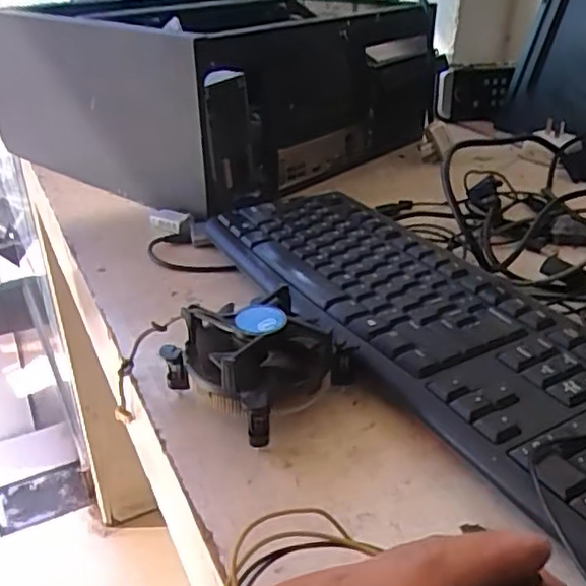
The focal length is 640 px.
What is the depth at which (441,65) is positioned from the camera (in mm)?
757

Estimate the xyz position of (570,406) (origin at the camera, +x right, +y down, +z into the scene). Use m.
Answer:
(0.152, 0.062, 0.346)

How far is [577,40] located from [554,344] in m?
0.51

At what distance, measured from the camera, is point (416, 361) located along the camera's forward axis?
1.249 feet

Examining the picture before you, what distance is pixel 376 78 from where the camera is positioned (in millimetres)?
695

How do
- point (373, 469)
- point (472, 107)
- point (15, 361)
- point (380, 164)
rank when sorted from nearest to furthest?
point (373, 469) < point (380, 164) < point (472, 107) < point (15, 361)

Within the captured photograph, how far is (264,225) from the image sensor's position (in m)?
0.53

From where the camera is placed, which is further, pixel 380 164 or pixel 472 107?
pixel 472 107

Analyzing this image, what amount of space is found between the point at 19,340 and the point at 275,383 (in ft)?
4.74

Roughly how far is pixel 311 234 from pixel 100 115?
9.48 inches

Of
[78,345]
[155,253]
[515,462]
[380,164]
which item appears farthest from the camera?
[78,345]

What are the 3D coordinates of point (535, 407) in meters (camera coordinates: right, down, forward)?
(0.133, 0.063, 0.346)

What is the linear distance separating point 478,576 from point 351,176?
1.890ft

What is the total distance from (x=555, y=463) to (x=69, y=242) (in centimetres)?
43.5

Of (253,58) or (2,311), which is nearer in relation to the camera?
(253,58)

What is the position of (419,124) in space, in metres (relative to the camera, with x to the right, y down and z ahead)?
(0.167, -0.221, 0.837)

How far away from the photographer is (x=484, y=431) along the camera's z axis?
1.094ft

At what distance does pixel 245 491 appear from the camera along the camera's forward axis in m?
0.33

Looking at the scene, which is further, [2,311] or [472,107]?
[2,311]

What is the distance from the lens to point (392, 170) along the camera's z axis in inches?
29.03

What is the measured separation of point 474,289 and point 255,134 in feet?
1.33

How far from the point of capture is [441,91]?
0.84 meters

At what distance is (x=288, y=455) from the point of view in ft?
1.17
